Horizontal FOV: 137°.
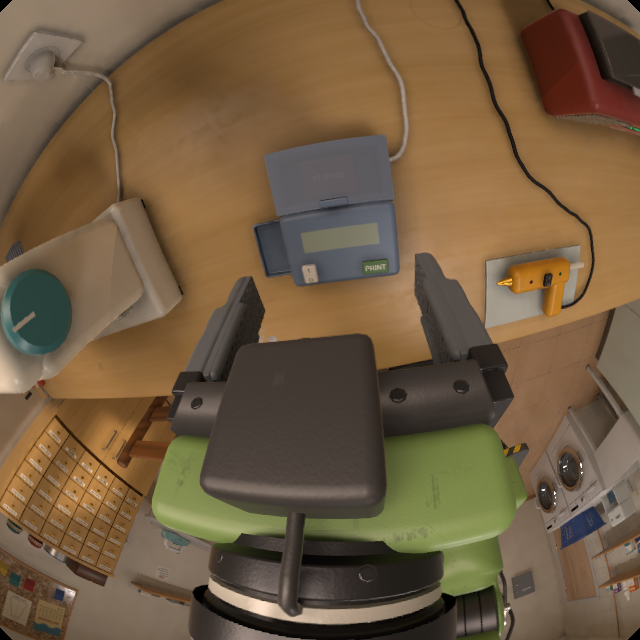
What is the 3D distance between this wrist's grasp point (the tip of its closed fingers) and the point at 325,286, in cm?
21.1

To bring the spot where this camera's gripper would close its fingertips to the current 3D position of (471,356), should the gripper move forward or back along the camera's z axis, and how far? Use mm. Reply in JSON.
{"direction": "back", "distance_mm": 76}

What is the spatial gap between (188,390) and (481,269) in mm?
382

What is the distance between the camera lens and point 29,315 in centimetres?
12.4

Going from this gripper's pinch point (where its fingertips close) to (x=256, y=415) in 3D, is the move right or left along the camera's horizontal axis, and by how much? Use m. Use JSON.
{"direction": "left", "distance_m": 0.020}

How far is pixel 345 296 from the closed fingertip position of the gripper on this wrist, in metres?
0.217

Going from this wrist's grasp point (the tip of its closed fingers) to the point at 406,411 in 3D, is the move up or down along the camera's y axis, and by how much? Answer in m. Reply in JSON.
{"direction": "down", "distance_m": 0.045}

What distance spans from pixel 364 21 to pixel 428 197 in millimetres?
248

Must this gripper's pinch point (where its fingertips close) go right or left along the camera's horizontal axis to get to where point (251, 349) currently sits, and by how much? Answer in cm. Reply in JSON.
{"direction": "left", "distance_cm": 2.4}

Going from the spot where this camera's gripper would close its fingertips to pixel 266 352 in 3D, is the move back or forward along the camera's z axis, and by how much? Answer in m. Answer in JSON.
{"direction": "back", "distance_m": 0.100}

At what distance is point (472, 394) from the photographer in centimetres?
6.1

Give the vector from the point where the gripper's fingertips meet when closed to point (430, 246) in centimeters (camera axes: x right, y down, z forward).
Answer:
(13.7, -7.5, 16.6)

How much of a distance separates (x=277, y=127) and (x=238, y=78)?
9.2cm

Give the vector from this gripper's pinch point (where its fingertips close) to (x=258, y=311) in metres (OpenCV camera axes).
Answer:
(-0.046, 0.017, 0.004)

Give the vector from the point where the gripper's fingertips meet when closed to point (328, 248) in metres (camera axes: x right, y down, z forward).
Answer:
(0.001, -0.058, 0.136)

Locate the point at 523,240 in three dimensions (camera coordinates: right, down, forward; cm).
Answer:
(29.4, -11.5, 29.7)

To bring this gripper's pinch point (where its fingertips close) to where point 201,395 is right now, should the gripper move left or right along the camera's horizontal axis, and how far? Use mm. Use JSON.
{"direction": "left", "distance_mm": 47}

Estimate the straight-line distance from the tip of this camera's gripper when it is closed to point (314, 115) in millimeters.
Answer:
238

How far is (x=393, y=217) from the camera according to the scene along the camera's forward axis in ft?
0.881

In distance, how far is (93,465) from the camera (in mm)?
983
